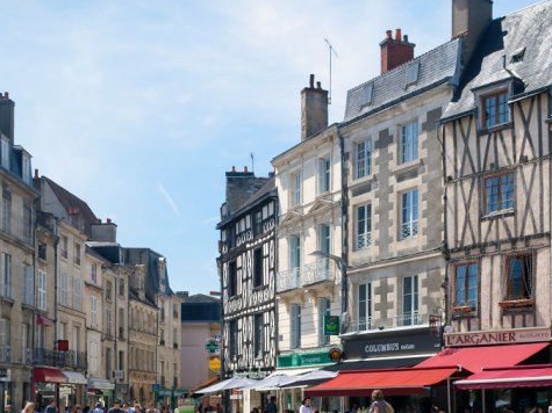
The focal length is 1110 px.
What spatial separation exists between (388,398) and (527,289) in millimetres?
6935

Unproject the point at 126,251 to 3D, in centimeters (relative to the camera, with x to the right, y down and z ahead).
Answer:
(-963, 287, 7105)

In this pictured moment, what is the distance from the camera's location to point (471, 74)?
3071 centimetres

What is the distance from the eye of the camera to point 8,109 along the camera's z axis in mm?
44602

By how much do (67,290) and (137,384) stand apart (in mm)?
17870

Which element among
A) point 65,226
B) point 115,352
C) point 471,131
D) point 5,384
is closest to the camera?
point 471,131

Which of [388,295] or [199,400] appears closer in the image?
[388,295]

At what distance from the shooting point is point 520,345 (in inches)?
1062

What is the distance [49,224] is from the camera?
47.7m

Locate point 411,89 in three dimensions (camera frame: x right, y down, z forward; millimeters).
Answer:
(3959, -3399, 32610)

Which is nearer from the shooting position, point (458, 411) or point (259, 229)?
point (458, 411)

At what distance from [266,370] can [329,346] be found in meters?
6.34

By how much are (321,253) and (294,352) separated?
6.31 metres

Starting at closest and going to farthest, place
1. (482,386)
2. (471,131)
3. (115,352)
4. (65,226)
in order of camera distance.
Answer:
(482,386) < (471,131) < (65,226) < (115,352)

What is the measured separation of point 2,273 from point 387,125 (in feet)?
52.2

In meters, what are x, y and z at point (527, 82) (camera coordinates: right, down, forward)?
(6.31, -3.11, 28.23)

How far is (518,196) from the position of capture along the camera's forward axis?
27.6 meters

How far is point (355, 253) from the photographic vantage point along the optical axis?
34444mm

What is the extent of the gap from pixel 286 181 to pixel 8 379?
12394mm

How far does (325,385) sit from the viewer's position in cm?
3010

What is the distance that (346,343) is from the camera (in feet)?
113

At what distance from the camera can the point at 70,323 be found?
52.2 metres
